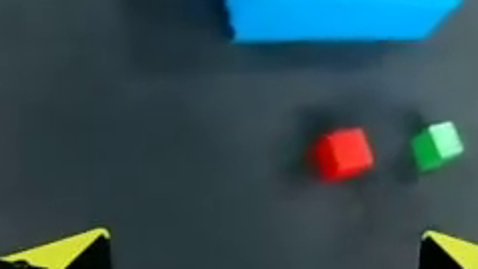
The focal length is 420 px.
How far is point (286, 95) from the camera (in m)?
0.351
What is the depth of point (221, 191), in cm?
29.0
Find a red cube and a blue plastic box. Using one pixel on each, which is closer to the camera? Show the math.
Red cube: at (340, 153), depth ≈ 30.5 cm
Blue plastic box: at (328, 11), depth ≈ 35.5 cm
Depths: 30.5 < 35.5
Answer: red cube
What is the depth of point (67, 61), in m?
0.301
